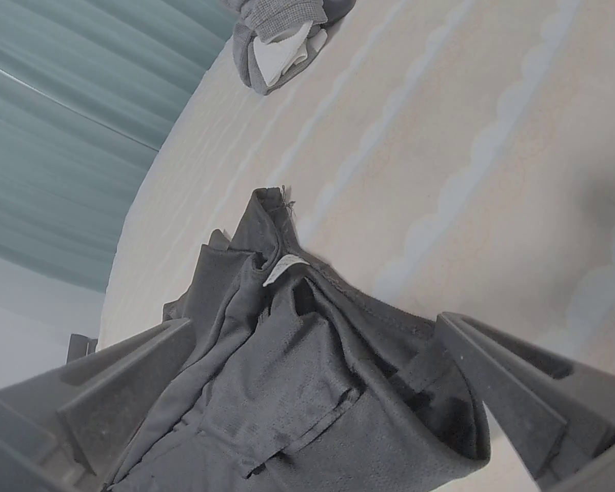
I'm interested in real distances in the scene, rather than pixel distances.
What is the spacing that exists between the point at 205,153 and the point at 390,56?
0.38m

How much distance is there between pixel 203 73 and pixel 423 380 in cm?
159.4

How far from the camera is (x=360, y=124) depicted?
176mm

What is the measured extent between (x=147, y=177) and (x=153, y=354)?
1315 millimetres

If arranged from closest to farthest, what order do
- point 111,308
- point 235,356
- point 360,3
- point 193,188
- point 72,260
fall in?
point 235,356, point 360,3, point 193,188, point 111,308, point 72,260

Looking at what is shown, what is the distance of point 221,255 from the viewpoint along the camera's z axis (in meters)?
0.21

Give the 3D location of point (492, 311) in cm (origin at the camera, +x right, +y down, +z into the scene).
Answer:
(7.2, 2.9, 9.4)

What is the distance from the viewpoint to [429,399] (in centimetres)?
9.3

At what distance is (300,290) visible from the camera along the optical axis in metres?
0.16

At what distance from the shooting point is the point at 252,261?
185 mm

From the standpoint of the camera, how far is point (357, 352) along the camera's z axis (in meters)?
0.12

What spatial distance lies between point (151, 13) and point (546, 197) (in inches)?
63.75

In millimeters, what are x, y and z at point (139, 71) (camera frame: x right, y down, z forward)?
(-918, -883, 1071)

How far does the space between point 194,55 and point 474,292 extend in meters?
1.58

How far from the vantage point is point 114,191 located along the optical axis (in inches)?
59.81

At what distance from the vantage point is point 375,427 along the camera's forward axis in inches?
4.03

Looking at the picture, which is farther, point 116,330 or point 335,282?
point 116,330

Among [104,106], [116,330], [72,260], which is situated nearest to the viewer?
[116,330]

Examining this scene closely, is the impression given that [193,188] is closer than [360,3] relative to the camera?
No

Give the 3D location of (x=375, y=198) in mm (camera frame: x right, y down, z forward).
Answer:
(40, -27, 153)

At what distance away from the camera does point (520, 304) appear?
0.282 feet

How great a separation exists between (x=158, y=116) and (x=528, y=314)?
170.7 cm

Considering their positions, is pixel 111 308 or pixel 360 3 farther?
pixel 111 308
